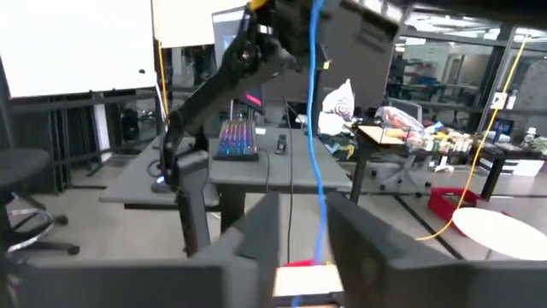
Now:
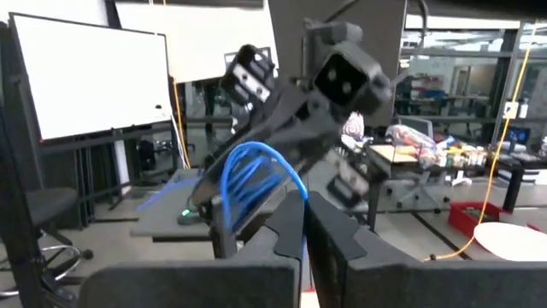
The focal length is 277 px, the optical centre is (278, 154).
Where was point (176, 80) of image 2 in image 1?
[162, 45]
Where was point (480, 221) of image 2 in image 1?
[459, 206]
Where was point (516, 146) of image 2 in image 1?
[501, 136]
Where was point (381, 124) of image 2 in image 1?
[372, 106]
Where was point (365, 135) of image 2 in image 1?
[354, 115]
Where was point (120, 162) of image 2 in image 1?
[100, 127]
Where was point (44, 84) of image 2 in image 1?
[11, 34]
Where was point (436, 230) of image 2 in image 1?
[415, 213]
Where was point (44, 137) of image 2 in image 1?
[13, 95]
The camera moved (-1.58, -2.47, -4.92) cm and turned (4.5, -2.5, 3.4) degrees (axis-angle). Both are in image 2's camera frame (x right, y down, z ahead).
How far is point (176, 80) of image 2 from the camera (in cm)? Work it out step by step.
In image 1: (162, 45)
Lens distortion: small
Corrected for the turn = (162, 45) rotated by (-4.5, 2.5, -3.4) degrees = (173, 77)
Parallax in x = 173 - 176 = -3 px, too small to triangulate
Depth ≈ 302.5 cm
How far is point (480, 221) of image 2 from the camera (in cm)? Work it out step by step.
In image 1: (459, 206)
Lens distortion: small
Corrected for the turn = (459, 206) rotated by (-4.5, 2.5, -3.4) degrees = (484, 219)
Parallax in x = 484 - 480 = 4 px, too small to triangulate
Depth ≈ 241.1 cm
